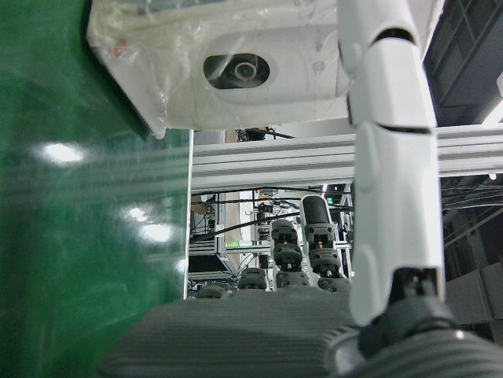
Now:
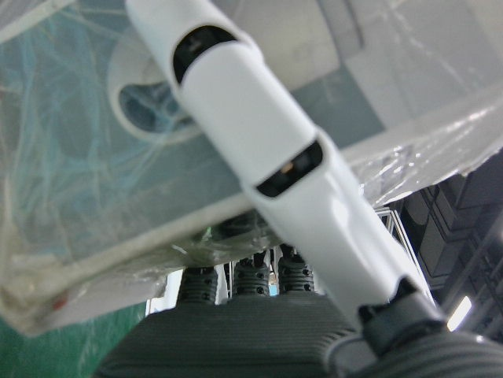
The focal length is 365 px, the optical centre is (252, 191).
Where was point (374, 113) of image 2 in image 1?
out of view
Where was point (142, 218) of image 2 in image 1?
out of view
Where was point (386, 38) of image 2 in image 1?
out of view
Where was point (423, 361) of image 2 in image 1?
on the gripper
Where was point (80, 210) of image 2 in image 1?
out of view
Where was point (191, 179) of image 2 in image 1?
out of view
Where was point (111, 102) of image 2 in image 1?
out of view
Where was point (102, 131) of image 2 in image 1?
out of view
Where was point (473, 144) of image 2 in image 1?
out of view
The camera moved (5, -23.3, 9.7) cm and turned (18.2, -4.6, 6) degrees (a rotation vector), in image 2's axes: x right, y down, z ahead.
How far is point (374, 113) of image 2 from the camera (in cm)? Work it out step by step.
Same point in image 1: out of view, so can't triangulate
Depth: about 9.7 cm
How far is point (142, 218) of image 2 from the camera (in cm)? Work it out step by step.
Same point in image 1: out of view, so can't triangulate
Depth: about 10.3 cm
